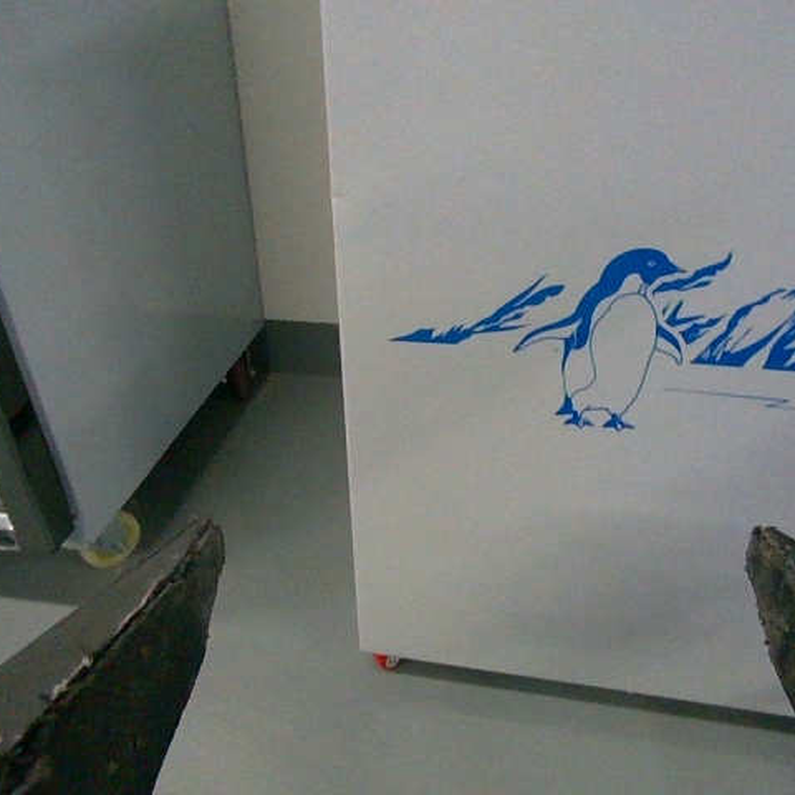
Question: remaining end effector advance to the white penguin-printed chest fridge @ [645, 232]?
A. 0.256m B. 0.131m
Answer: A

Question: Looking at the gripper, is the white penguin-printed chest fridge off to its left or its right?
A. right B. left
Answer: A

